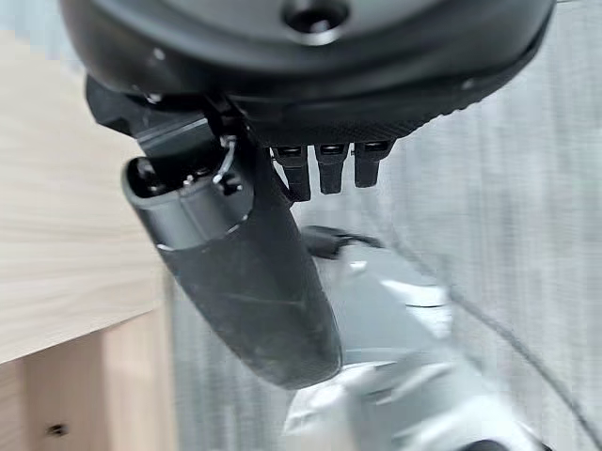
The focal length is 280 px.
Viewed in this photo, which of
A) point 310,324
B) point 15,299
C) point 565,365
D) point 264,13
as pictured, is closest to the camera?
point 264,13

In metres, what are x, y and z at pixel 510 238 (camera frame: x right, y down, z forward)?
(0.386, 0.006, 0.524)

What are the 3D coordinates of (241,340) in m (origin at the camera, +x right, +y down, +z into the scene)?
(-0.018, 0.033, 0.088)

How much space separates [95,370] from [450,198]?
32.10 inches

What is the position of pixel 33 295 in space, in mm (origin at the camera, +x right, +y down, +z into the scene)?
(-316, 72, 336)

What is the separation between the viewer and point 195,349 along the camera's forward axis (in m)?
0.64

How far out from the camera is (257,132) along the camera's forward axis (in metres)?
0.06

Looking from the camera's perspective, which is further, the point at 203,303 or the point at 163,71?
the point at 203,303

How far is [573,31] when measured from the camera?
1.634 ft

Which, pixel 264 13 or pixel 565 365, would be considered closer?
pixel 264 13

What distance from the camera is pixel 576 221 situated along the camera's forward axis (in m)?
0.50

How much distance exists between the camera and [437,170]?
550mm

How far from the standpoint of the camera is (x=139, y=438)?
0.60 meters

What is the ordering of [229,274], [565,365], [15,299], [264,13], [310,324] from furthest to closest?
1. [565,365]
2. [15,299]
3. [310,324]
4. [229,274]
5. [264,13]

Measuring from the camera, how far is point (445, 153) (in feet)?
1.79

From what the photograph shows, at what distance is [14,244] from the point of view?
32.0 cm

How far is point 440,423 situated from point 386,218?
0.42 meters

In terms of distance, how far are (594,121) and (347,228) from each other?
1.545 ft

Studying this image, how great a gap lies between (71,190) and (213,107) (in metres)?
0.45

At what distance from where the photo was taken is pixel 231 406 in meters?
0.63

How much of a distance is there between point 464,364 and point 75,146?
1.727 feet

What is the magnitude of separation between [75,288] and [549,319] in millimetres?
764

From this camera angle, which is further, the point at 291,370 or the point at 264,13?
the point at 291,370
